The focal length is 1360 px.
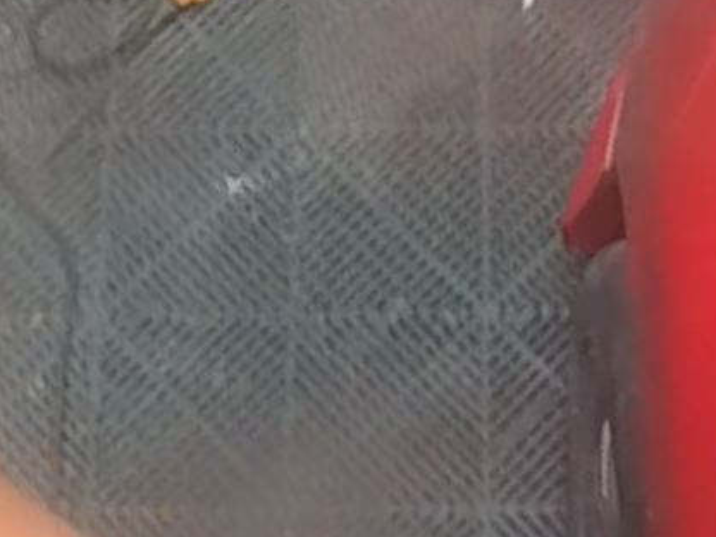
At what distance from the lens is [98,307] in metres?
1.411

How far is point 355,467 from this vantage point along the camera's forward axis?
134.7 centimetres

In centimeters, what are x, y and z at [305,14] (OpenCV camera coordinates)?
(-5.6, -27.3, 147.8)

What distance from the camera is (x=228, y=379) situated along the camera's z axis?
1.392 meters

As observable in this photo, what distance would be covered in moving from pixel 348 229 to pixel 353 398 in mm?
179

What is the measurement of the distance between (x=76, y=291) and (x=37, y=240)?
79 millimetres

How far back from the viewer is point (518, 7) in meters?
1.437

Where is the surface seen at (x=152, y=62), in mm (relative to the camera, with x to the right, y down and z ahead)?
(-219, -220, 1485)

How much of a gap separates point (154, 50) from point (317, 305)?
0.335 meters

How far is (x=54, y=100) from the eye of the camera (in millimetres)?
1488

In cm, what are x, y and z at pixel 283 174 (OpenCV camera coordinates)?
(-7.8, -9.8, 143.8)

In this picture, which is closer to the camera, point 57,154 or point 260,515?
point 260,515

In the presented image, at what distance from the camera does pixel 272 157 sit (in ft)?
4.732

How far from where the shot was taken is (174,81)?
1475 millimetres

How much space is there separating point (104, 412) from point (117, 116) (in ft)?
1.055

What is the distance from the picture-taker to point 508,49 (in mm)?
1430

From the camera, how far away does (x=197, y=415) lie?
138.2 centimetres

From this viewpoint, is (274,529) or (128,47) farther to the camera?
(128,47)

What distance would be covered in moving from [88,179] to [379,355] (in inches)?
14.37

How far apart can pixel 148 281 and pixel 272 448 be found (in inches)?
8.64
